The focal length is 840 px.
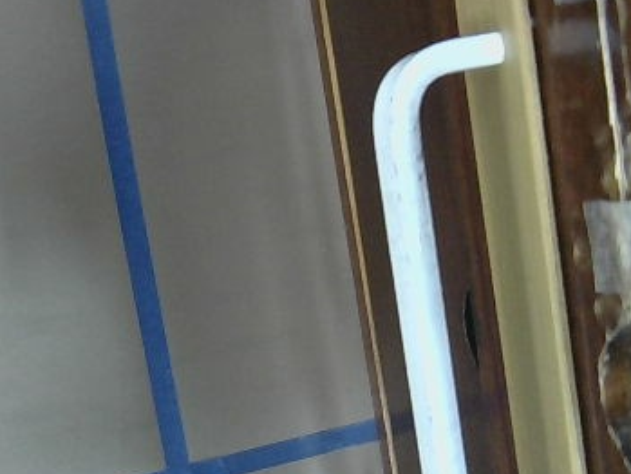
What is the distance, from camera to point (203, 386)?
0.347 meters

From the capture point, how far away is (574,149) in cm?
18.8

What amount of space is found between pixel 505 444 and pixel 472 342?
2.9cm

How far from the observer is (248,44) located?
1.133 ft

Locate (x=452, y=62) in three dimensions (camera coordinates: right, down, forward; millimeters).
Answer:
(32, -41, 200)

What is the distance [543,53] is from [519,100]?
12 mm

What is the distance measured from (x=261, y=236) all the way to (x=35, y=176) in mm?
95

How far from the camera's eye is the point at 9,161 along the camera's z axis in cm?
31.9

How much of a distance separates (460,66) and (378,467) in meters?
0.223

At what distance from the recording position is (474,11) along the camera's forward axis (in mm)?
212

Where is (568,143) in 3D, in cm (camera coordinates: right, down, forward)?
(5.5, -2.0, 18.9)

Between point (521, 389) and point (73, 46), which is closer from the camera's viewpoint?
point (521, 389)

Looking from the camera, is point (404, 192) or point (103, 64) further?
point (103, 64)

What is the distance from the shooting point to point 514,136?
0.203 meters

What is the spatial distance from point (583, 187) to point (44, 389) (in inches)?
8.98

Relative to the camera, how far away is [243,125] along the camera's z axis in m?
0.346

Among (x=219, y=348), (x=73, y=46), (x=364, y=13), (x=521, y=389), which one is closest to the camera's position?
(x=521, y=389)

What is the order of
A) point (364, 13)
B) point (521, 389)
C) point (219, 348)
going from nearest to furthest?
point (521, 389) → point (364, 13) → point (219, 348)

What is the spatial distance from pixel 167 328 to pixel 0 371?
68mm

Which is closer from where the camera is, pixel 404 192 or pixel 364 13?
pixel 404 192

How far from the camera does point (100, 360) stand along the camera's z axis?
1.092 feet

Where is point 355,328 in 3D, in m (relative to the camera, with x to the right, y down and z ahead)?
(0.017, 0.040, 0.366)

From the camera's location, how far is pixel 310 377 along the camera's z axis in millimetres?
361
